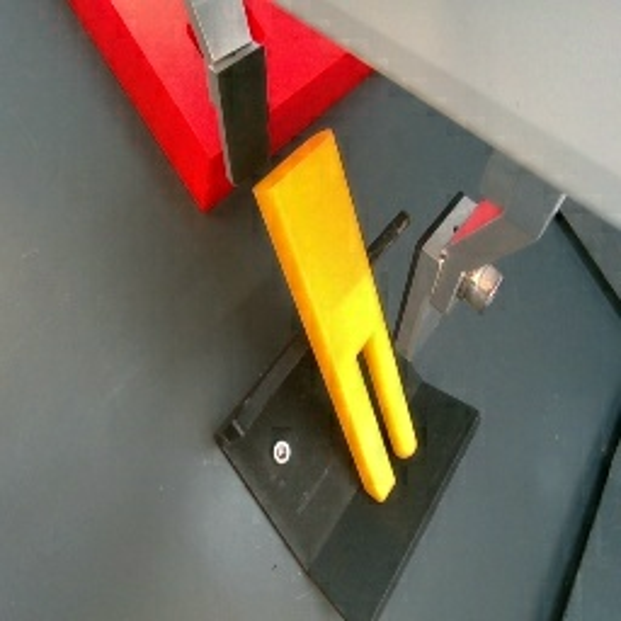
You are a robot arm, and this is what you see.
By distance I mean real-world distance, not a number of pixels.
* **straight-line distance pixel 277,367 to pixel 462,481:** 6.5 in
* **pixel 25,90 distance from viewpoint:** 8.8 in
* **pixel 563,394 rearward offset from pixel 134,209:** 3.2 in
